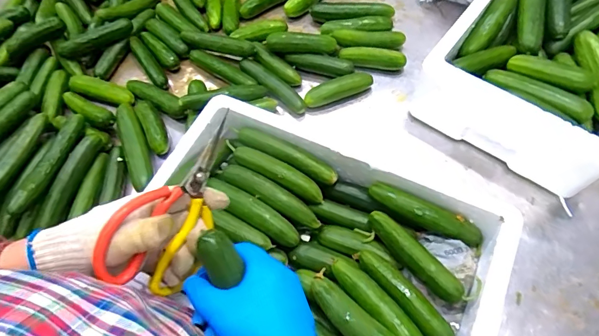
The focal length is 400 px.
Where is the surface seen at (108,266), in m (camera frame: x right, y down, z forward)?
(-0.167, 0.087, 0.347)

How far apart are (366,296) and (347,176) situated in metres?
0.167

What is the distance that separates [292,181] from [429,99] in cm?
26.7

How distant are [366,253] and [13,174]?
0.520 meters

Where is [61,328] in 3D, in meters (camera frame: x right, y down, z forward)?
(-0.146, 0.098, 0.243)

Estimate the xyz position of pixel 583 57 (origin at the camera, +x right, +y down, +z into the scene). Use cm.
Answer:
(39.5, -15.3, 55.1)

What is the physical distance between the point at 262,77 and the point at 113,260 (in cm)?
43.8

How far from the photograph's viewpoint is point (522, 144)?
1.816 feet

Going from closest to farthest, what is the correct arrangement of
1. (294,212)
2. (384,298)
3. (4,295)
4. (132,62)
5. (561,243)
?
(4,295) → (384,298) → (294,212) → (561,243) → (132,62)

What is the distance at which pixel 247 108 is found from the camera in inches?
22.67

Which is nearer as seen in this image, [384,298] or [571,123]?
[384,298]

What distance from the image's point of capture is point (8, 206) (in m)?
0.549

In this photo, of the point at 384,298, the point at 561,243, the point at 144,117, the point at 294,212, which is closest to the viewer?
the point at 384,298

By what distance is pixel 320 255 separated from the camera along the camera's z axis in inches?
19.40

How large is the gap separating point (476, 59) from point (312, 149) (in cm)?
28.5

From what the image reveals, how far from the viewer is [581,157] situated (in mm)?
510

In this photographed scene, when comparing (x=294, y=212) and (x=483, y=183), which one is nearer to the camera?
(x=294, y=212)

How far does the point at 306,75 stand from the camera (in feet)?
2.368

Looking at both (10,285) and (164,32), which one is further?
(164,32)

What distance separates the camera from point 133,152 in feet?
2.029

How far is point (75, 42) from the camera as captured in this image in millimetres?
720

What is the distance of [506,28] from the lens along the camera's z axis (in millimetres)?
626

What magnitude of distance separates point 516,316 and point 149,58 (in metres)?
0.728
